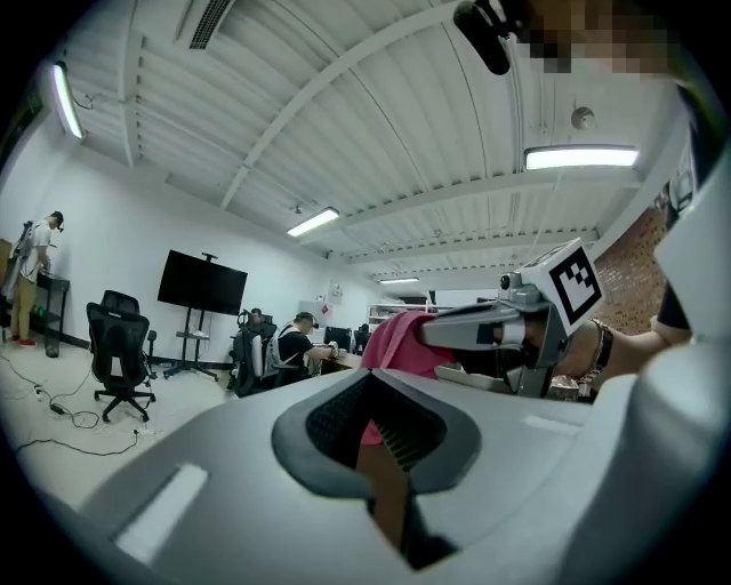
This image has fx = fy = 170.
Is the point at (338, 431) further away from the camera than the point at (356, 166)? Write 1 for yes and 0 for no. 0
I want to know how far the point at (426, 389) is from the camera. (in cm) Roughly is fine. 8 cm
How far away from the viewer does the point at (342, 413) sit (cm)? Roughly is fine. 7 cm
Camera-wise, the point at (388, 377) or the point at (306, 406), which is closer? the point at (306, 406)
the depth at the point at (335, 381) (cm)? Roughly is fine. 8 cm
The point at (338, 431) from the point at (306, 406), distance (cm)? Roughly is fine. 3 cm
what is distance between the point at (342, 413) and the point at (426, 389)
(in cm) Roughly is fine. 4 cm
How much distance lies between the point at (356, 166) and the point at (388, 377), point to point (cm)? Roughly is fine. 248 cm
